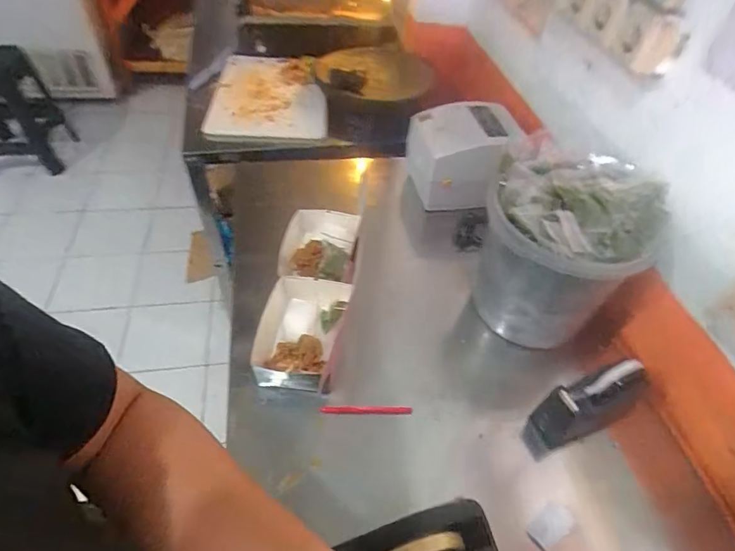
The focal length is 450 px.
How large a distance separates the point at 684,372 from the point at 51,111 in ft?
8.472

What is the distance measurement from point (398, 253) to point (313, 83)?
1.730 ft

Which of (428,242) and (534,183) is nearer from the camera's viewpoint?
(534,183)

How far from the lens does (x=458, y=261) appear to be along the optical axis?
106.6cm

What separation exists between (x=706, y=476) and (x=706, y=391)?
12.4 centimetres

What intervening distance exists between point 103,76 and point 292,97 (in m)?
1.495

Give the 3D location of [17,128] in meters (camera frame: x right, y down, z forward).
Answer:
(-1.506, -0.635, 2.018)

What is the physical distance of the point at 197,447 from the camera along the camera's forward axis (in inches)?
13.85

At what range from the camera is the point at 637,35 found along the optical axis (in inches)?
24.15

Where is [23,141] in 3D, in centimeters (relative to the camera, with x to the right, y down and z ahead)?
(-150.4, -58.7, 204.8)

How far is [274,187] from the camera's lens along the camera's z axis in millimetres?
1063

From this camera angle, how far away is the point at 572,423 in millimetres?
676

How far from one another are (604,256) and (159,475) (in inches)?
23.03

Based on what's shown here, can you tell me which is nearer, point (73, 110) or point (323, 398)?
point (323, 398)

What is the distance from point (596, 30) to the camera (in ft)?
2.301

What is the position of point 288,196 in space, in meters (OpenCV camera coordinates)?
(-0.182, -0.183, 1.059)

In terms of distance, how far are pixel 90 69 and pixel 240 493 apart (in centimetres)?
253.8

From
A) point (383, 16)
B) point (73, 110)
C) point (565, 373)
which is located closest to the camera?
point (565, 373)

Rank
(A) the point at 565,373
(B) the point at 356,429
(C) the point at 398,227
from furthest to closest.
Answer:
(C) the point at 398,227
(A) the point at 565,373
(B) the point at 356,429

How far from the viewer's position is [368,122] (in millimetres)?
1167

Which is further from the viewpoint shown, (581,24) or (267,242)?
(267,242)

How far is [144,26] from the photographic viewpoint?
237.6 centimetres

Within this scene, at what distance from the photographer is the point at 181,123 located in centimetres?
218.3
